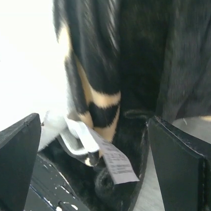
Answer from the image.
From the end effector fingertips to the pillowcase at (188, 46) it is 3.2 in.
Taken left-right from the claw, the white tag at (113, 158) is located 0.6 in to the right.
